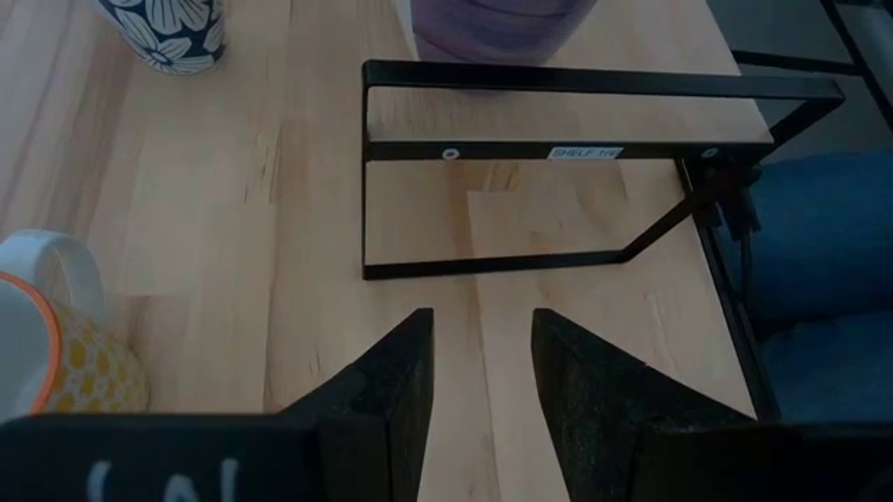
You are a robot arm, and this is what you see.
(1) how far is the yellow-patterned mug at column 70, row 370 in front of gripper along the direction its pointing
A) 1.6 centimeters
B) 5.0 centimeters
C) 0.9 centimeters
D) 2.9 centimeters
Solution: B) 5.0 centimeters
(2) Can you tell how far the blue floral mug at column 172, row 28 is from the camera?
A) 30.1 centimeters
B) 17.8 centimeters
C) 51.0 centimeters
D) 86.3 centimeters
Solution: A) 30.1 centimeters
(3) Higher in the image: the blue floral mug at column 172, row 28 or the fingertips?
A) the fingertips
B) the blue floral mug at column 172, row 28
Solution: B) the blue floral mug at column 172, row 28
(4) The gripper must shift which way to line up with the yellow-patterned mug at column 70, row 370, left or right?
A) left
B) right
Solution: A) left
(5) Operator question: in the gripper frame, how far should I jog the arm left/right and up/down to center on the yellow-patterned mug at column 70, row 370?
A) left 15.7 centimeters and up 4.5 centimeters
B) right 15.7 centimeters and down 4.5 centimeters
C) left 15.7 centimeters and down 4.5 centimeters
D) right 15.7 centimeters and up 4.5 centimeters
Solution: C) left 15.7 centimeters and down 4.5 centimeters
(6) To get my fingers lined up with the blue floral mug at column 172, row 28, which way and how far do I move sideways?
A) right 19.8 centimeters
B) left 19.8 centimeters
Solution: B) left 19.8 centimeters
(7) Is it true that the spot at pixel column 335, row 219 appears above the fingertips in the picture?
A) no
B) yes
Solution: B) yes
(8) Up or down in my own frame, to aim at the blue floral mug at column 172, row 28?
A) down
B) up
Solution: B) up
